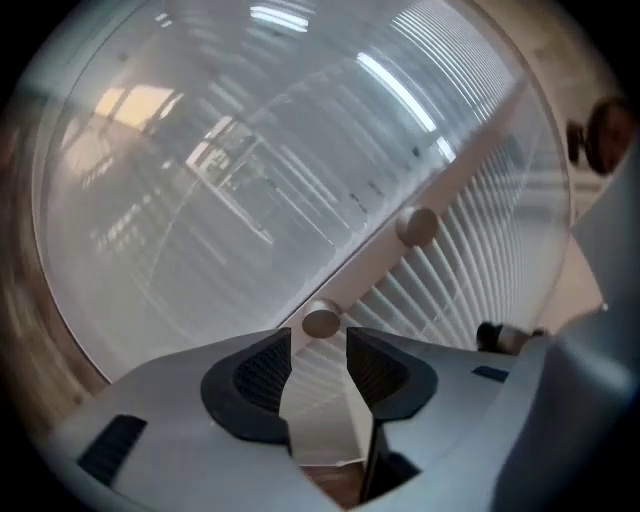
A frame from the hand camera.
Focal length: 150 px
distance from camera to pixel (x=362, y=322) (inches) = 7.0
pixel (x=362, y=313) vs pixel (x=448, y=337) farther = pixel (x=448, y=337)
distance pixel (x=448, y=337) to pixel (x=340, y=346) (inches) = 8.7
pixel (x=340, y=346) depth (from camera) (inches) = 7.3
